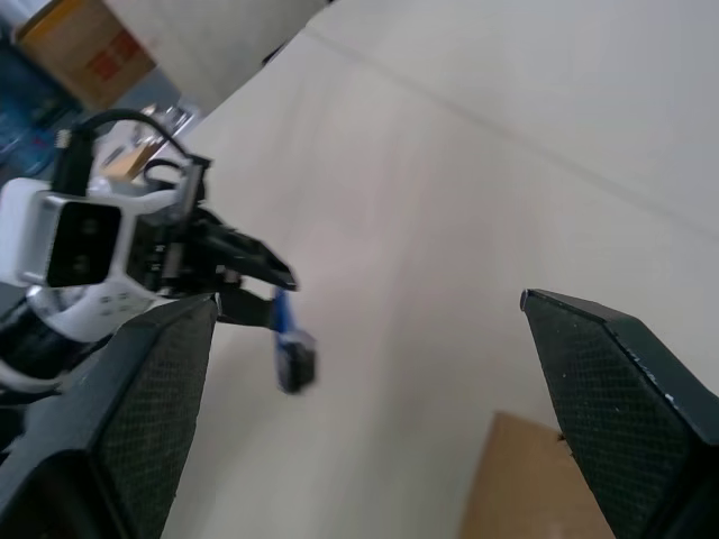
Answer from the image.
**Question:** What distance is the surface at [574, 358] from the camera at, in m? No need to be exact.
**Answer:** approximately 0.08 metres

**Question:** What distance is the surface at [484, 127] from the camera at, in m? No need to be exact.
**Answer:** approximately 0.38 metres

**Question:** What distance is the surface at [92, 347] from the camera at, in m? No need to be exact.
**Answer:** approximately 0.30 metres

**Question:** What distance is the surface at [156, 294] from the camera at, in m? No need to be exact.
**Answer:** approximately 0.24 metres

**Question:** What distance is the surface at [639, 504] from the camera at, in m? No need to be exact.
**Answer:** approximately 0.06 metres

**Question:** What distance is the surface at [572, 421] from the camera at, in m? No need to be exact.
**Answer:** approximately 0.08 metres

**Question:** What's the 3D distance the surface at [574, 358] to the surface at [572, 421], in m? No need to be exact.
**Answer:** approximately 0.01 metres

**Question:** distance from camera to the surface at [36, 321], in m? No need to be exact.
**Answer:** approximately 0.28 metres

